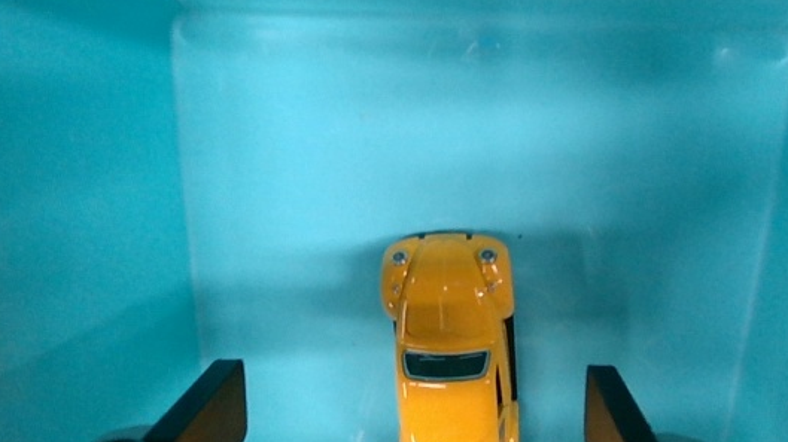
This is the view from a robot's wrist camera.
To get my fingers lined up with the yellow beetle car at (452, 360), which way and how far do I move sideways?
Answer:
0.4 inches right
Quick check: fingertips to the yellow beetle car at (452, 360), along the approach axis, how far?
Answer:
1.3 inches
